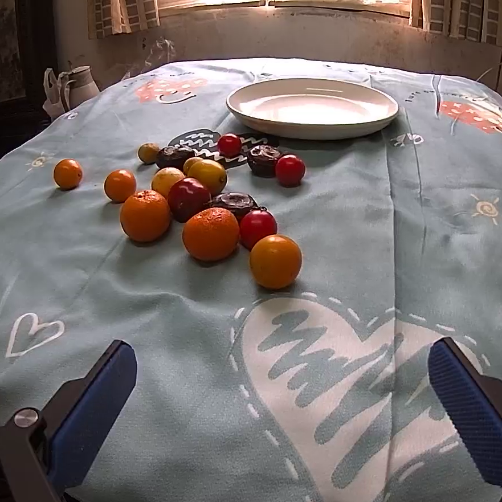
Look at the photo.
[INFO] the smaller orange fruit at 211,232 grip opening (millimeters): 44
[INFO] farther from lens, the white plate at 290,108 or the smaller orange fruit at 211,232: white plate
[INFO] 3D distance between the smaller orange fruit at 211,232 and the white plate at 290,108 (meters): 0.346
